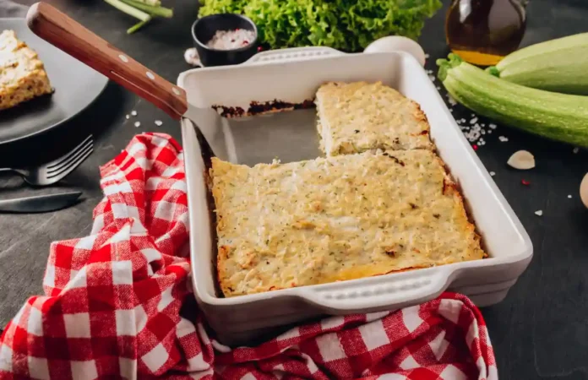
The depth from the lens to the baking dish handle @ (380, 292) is 573 mm.
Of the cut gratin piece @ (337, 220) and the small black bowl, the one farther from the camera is the small black bowl.
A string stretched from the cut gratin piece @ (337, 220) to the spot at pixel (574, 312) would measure 196 mm.
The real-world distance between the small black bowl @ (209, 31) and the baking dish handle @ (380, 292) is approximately 419 mm.
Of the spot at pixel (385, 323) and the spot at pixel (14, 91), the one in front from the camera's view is the spot at pixel (385, 323).
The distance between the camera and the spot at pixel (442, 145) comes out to 728 mm.
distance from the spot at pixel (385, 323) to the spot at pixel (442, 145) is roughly 189 mm
